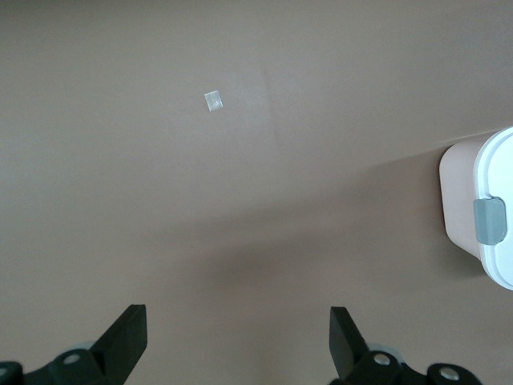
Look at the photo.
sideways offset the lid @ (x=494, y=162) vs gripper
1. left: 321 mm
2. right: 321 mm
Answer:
2.
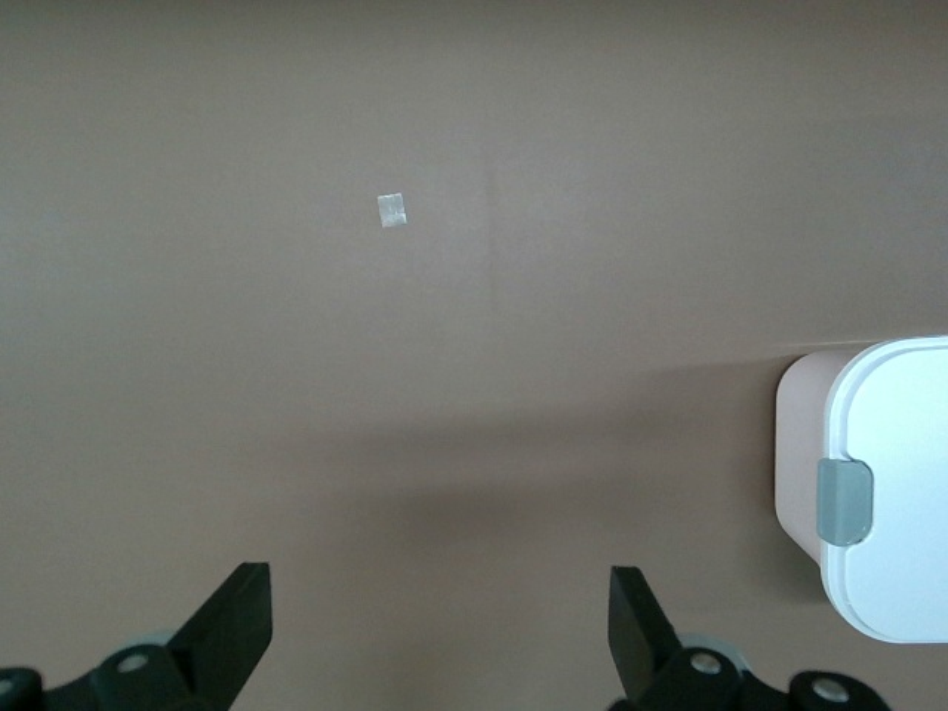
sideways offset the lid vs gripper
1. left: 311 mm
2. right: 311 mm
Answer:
2.
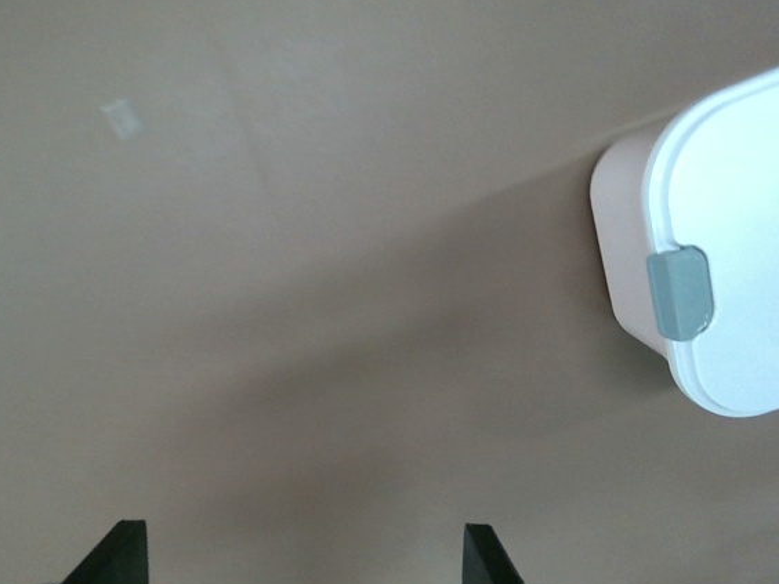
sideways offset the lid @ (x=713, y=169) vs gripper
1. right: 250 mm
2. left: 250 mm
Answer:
1.
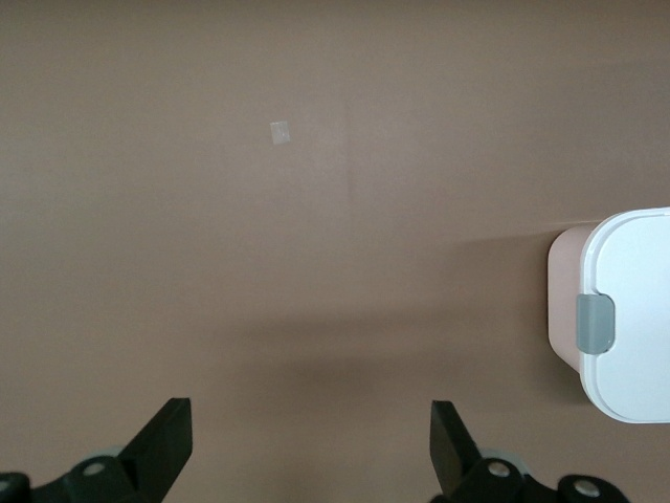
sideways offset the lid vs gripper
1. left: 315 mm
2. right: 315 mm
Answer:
2.
